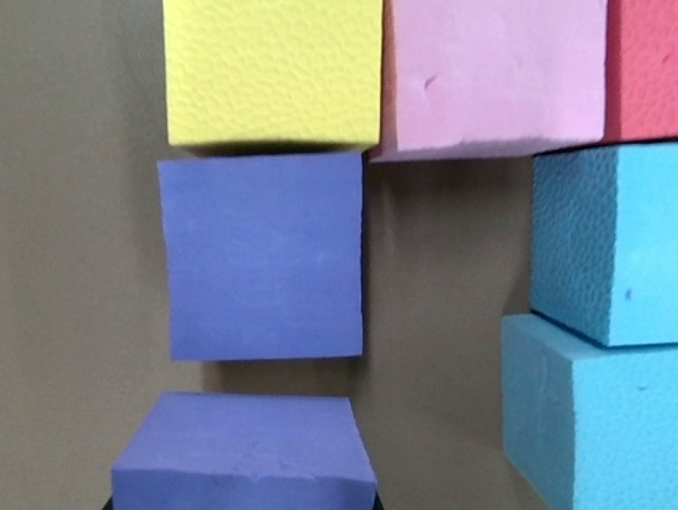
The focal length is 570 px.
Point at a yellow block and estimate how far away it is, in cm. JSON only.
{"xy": [272, 18], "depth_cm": 15.5}
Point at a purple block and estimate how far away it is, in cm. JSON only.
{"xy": [245, 493], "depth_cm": 12.4}
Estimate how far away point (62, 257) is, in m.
0.23
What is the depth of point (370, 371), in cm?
23.8
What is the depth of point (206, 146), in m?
0.17
